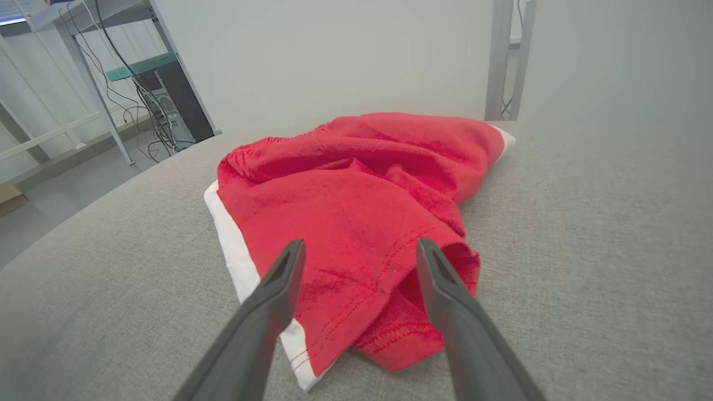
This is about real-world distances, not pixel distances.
Pixel <641, 148> and pixel <54, 61> sit about 323.2 centimeters from each other.
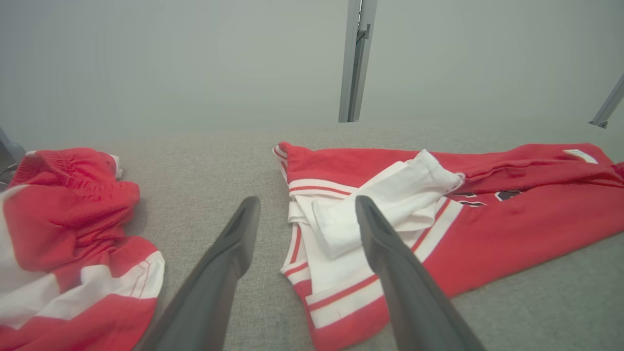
Pixel <336, 210> and pixel <180, 106> sit about 66.0 centimeters from each other.
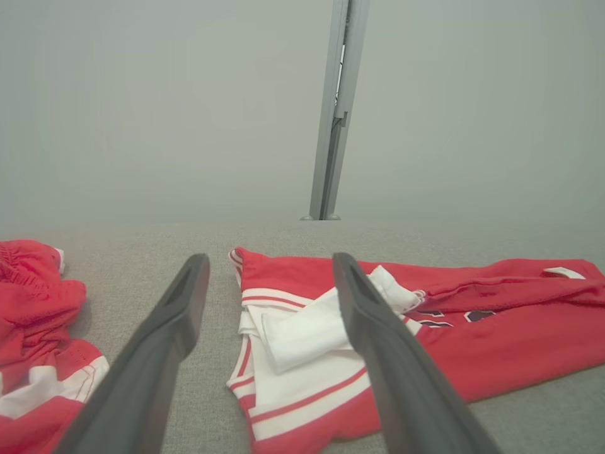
Pixel <155, 168> and pixel <118, 238> sit about 36.6 centimeters from each other.
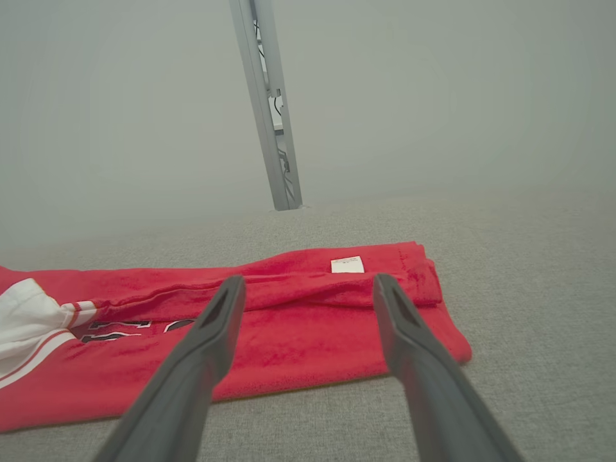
Pixel <222, 298> and pixel <516, 98> sit about 77.1 centimeters from each other.
